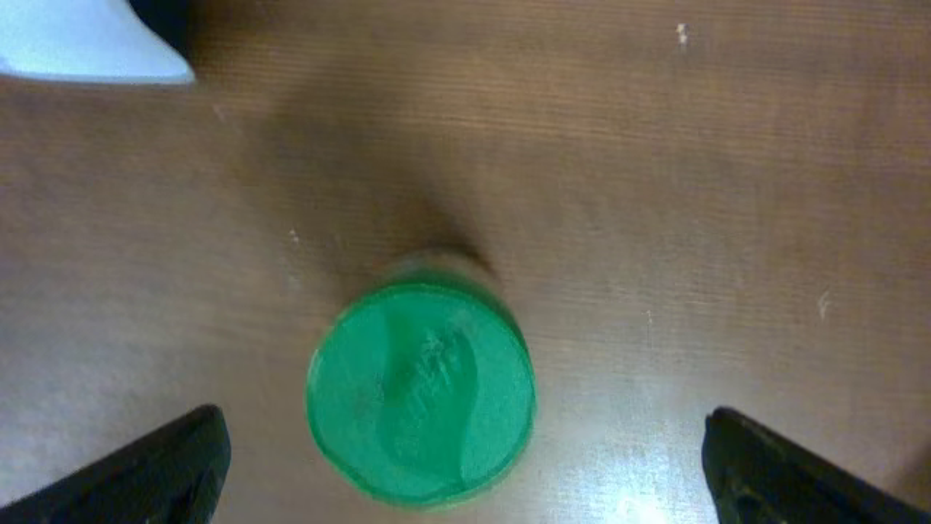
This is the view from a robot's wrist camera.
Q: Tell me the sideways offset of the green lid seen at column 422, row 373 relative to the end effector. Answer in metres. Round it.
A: left 0.01 metres
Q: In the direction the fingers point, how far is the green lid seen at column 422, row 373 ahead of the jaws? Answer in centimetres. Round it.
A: about 3 centimetres
